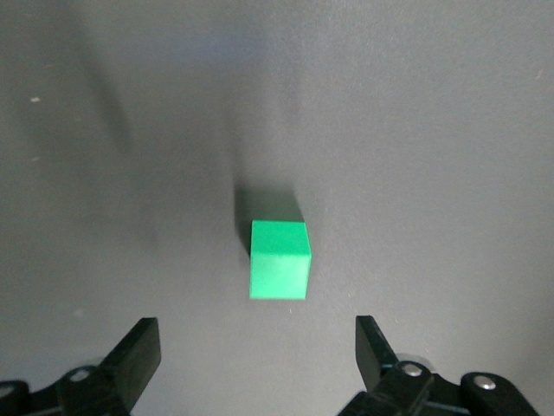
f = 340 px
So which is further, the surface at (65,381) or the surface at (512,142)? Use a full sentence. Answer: Of the surface at (65,381) and the surface at (512,142), the one sitting further away is the surface at (512,142).
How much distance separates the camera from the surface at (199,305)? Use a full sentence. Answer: In this image, the depth of the surface at (199,305) is roughly 25.1 cm.
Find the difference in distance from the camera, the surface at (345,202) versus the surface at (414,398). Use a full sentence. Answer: The extra depth of the surface at (345,202) over the surface at (414,398) is 11.7 cm.
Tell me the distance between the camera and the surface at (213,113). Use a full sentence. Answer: The surface at (213,113) lies at roughly 17.6 cm from the camera.
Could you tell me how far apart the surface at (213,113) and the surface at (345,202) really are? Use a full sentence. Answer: The distance from the surface at (213,113) to the surface at (345,202) is 9.4 cm.
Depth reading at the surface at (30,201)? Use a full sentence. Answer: The scene depth at the surface at (30,201) is 19.8 cm.
